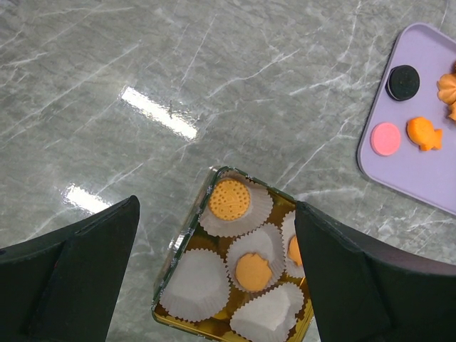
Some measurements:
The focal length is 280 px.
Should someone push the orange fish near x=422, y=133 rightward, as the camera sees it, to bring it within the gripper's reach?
no

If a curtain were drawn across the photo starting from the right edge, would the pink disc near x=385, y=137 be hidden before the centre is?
yes

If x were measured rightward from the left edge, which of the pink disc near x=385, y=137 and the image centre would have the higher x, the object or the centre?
the object

